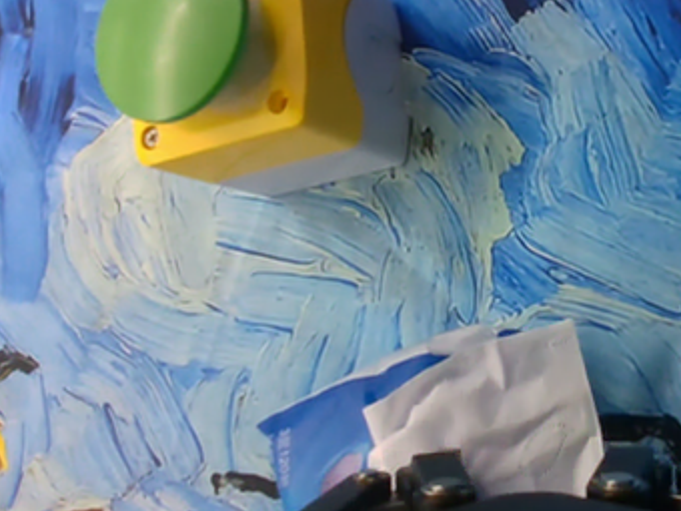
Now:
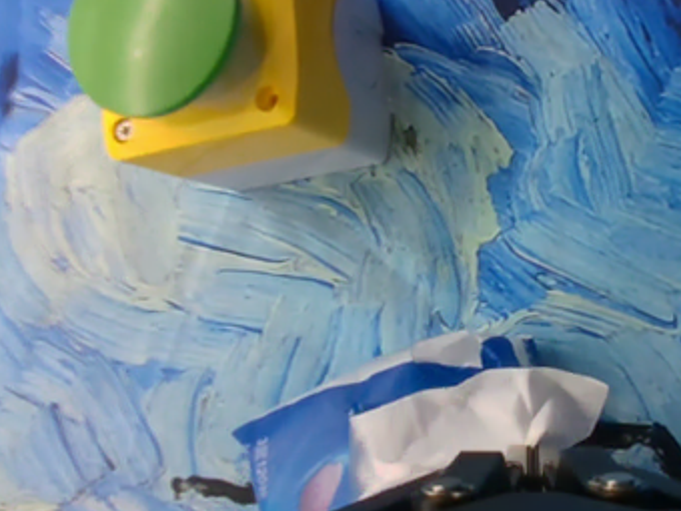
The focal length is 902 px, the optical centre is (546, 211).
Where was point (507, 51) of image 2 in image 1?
[518, 51]
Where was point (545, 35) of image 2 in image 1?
[554, 33]
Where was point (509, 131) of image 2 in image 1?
[521, 129]
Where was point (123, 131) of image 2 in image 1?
[150, 138]
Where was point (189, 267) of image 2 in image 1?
[226, 271]
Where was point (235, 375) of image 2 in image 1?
[268, 374]
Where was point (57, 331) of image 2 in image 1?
[108, 335]
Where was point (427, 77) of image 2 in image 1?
[443, 80]
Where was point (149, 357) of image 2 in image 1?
[191, 358]
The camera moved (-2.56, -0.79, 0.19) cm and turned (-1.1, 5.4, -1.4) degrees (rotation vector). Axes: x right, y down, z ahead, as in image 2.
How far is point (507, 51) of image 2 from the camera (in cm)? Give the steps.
Same point in image 1: (518, 51)
Lens distortion: small
With the camera's turn undone = (518, 51) rotated by (1.1, -5.4, 1.4) degrees = (436, 30)
Parallax in x = 436 − 507 = -71 px
Pixels from centre = 436 − 546 = -110 px
Depth = (focal length × move right − pixels from centre × move ahead) ÷ parallax = (902 × (-2.56) − (-110) × 0.19) ÷ (-71) = (-2309.12 − (-20.9)) ÷ (-71) = -2288.22 ÷ (-71) = 32.2 cm
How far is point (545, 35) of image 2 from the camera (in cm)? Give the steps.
Same point in image 1: (554, 33)
Lens distortion: small
With the camera's turn undone = (554, 33) rotated by (1.1, -5.4, 1.4) degrees = (473, 13)
Parallax in x = 473 − 545 = -72 px
Pixels from centre = 473 − 546 = -73 px
Depth = (focal length × move right − pixels from centre × move ahead) ÷ parallax = (902 × (-2.56) − (-73) × 0.19) ÷ (-72) = (-2309.12 − (-13.87)) ÷ (-72) = -2295.25 ÷ (-72) = 31.9 cm
